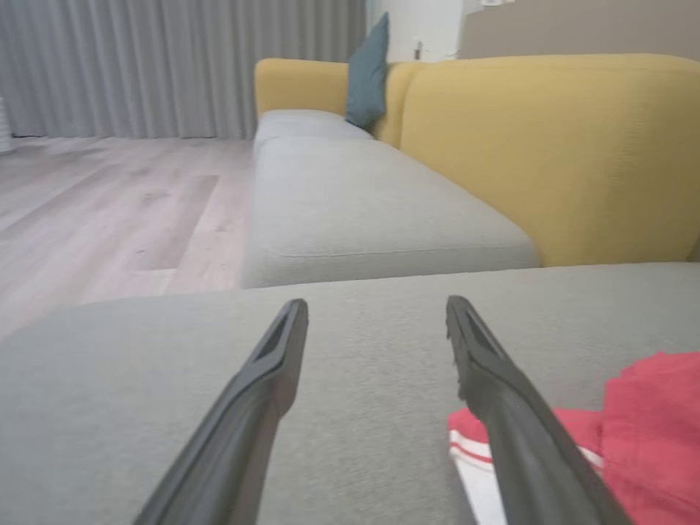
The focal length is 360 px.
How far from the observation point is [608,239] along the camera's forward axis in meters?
0.631

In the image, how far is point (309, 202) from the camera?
2.417 feet

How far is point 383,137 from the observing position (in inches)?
70.65

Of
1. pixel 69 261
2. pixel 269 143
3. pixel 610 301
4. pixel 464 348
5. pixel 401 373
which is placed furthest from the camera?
pixel 269 143

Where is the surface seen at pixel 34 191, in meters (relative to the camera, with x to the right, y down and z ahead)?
(-1.610, -0.364, 1.882)

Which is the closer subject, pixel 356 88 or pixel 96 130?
pixel 356 88

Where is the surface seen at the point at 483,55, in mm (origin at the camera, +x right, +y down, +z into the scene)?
(560, -870, 1473)

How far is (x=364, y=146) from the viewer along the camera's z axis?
136.4cm

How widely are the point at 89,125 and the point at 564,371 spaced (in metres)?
4.070

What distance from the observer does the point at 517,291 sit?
0.417 m

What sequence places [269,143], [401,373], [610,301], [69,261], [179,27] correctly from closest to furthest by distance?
1. [401,373]
2. [610,301]
3. [69,261]
4. [269,143]
5. [179,27]

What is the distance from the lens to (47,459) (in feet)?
0.740

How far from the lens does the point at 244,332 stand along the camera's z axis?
0.343 metres

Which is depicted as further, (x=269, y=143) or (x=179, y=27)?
(x=179, y=27)

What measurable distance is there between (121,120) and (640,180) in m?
3.870

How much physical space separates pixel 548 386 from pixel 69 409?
368mm

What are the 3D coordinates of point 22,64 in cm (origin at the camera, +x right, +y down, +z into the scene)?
(-266.2, -161.2, 297.5)

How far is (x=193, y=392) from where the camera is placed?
27.3 cm

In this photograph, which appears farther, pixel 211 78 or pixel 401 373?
pixel 211 78

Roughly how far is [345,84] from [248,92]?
1.215 metres

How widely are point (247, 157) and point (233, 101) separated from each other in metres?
0.973

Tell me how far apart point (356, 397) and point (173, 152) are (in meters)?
3.117

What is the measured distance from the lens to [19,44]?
9.564ft
